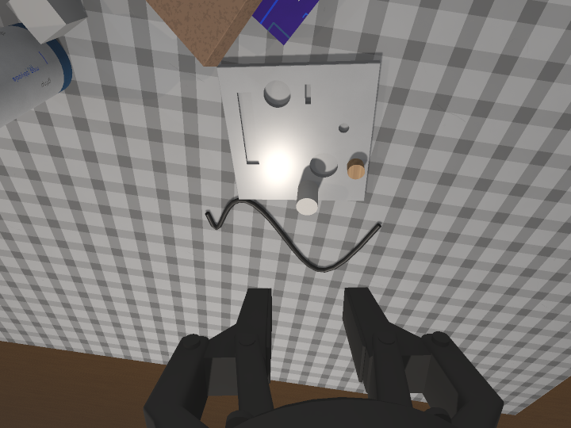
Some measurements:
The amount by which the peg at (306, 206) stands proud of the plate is 3.6 cm.
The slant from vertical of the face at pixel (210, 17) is 66 deg.
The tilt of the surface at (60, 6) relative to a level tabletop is 90 deg.
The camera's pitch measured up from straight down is 40 deg.
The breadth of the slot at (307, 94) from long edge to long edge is 0.6 cm.
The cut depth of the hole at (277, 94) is 0.8 cm.
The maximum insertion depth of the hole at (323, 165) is 0.6 cm.
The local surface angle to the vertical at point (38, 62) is 0 deg.
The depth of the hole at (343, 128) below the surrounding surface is 0.5 cm.
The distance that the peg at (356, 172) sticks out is 1.3 cm.
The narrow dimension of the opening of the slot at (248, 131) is 1.5 cm.
